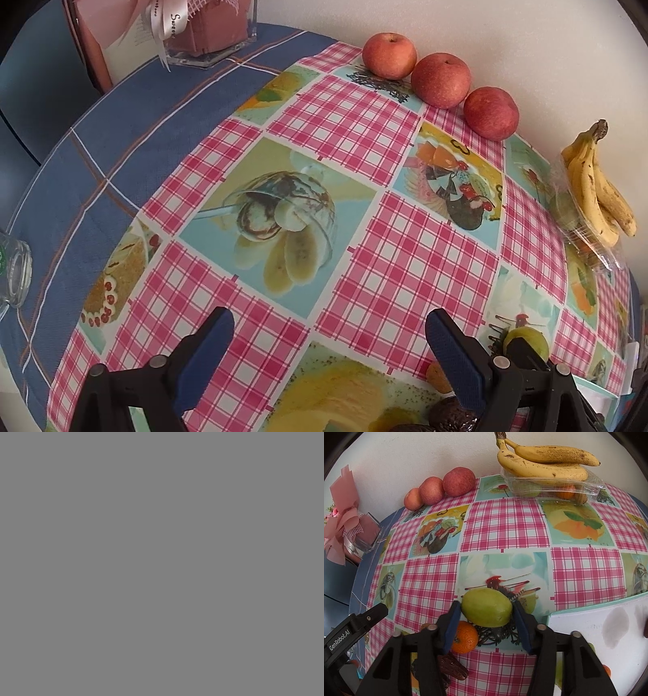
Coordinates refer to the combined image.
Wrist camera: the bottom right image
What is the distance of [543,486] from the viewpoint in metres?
0.139

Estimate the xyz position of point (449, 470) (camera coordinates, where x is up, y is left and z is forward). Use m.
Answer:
(0.284, 0.102, 0.252)

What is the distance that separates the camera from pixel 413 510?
0.291 metres

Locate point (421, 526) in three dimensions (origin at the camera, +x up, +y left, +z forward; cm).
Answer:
(9.9, 14.2, 23.6)

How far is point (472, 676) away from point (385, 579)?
26.4 centimetres

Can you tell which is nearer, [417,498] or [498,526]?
[498,526]

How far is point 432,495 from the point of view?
24.1cm

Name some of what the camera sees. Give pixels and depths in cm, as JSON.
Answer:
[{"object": "orange", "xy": [465, 637], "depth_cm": 10.7}, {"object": "green fruit", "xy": [487, 607], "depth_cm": 10.4}, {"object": "patterned tablecloth", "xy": [506, 523], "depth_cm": 17.1}]

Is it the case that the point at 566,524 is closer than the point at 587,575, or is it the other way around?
the point at 587,575

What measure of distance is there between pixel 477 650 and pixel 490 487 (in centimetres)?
30.4

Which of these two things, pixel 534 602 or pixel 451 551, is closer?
pixel 534 602

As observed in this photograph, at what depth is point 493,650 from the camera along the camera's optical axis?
0.386ft

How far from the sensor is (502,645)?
11.7cm

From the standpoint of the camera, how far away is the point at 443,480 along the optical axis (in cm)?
22.2

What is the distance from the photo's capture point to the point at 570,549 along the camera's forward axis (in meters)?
0.129

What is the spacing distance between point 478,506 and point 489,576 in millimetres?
140

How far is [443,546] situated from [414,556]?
0.070m

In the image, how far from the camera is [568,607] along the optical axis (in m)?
0.112
